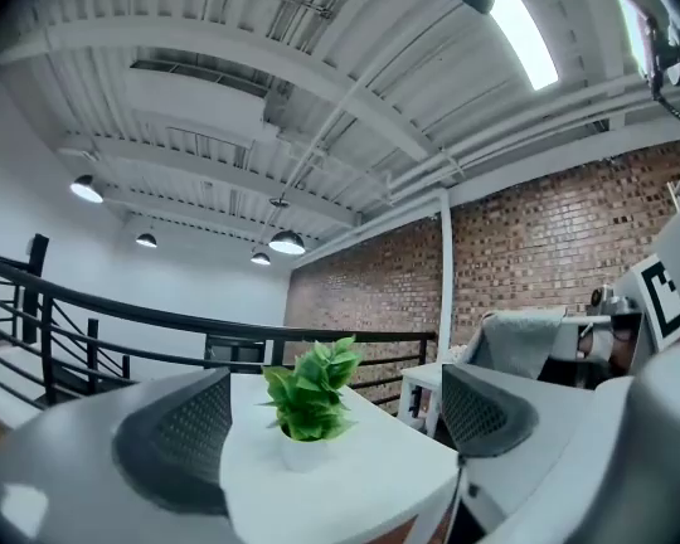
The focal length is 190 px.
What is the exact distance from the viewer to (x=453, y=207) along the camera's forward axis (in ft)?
6.486

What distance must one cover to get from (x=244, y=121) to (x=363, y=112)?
108.0 centimetres

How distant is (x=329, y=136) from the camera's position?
1.969 m

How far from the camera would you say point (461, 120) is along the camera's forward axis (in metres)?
1.435

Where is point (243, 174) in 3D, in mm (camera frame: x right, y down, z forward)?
(-1471, -1507, 2576)

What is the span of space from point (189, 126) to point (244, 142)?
63.2cm

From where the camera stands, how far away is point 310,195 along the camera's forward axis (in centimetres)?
315.7

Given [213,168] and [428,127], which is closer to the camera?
[428,127]

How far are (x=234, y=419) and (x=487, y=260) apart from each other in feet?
6.967

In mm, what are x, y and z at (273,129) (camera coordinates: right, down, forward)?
(-623, -1360, 1521)

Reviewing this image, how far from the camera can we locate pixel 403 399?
3.624ft

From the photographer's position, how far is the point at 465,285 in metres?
1.702

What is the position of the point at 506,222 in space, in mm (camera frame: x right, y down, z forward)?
(1567, -483, 1430)

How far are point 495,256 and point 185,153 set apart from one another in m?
4.109

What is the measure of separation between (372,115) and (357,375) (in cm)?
325.7

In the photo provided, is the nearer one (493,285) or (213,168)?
(493,285)

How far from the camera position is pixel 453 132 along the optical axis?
1.608 metres

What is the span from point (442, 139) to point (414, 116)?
433mm

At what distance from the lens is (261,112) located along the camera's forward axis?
1336 millimetres

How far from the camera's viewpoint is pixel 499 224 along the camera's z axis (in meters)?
1.495
